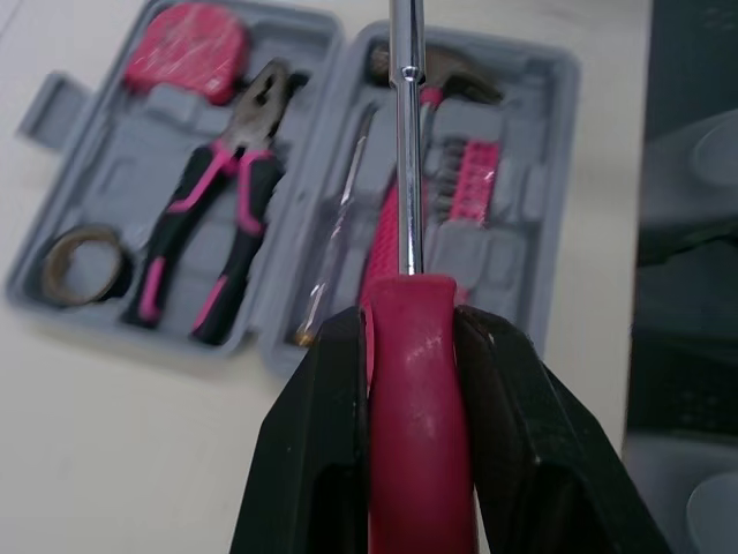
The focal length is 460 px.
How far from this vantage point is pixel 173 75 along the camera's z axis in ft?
0.82

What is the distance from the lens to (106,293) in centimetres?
22.1

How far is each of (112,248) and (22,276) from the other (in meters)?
0.04

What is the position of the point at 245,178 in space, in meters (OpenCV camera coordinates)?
(-0.065, -0.051, 0.232)

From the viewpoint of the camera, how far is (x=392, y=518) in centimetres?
7.1

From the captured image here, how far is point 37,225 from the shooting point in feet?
0.75

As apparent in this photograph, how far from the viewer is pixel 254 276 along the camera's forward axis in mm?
221

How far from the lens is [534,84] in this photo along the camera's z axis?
0.805 feet

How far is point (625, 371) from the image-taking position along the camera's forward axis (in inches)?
8.46

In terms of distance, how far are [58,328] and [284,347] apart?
4.89 inches

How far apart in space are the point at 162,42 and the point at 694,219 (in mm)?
375

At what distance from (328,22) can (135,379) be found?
0.722ft

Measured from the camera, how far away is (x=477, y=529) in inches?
2.85

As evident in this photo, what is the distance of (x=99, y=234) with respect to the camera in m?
0.23

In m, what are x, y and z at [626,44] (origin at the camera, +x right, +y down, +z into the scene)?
(0.149, -0.137, 0.263)

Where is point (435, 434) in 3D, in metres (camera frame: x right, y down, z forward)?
(0.010, 0.026, 0.075)

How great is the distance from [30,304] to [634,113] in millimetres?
333

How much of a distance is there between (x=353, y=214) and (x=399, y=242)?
124mm
